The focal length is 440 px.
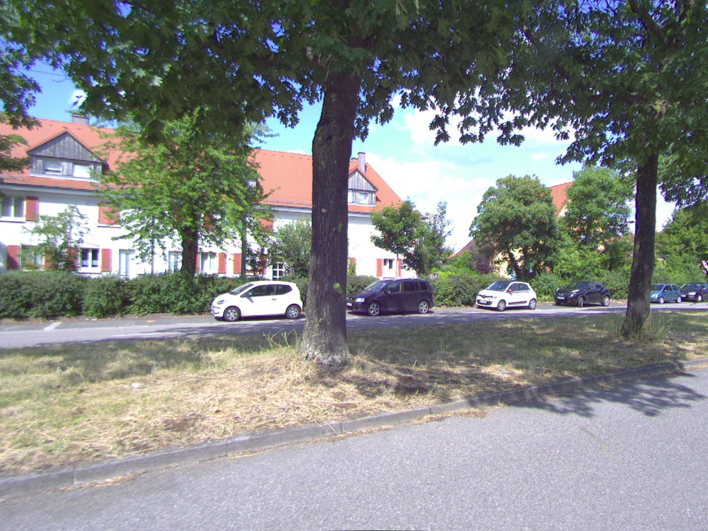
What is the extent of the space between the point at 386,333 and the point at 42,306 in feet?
44.0

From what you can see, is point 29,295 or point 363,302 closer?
point 29,295

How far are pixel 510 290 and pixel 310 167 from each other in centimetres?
2065

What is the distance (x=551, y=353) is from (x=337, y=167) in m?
4.87

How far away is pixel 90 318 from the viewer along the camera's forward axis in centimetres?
1683

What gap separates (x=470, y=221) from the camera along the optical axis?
109 feet

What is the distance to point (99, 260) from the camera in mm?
27561

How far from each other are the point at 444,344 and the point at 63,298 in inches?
580

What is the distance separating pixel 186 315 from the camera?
18358 mm

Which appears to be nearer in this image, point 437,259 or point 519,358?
point 519,358

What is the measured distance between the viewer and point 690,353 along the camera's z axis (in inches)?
288

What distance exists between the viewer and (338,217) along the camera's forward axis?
534cm

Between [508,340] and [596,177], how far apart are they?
26422 mm

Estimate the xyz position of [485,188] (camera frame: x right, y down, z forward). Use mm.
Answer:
(10537, -5909, 34279)

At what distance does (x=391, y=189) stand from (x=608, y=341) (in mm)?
30625

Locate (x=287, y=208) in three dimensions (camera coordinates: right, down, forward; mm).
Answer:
(-4691, -3959, 31645)

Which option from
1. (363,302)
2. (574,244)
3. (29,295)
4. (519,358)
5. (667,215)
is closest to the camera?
(519,358)

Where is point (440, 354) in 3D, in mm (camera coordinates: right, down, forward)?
(1412, 1395, 7037)

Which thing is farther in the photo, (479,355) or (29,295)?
(29,295)

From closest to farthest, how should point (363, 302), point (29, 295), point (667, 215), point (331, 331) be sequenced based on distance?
point (331, 331)
point (29, 295)
point (363, 302)
point (667, 215)

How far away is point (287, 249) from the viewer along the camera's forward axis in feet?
69.3

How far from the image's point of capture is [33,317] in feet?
53.0

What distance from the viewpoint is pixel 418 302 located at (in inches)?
812
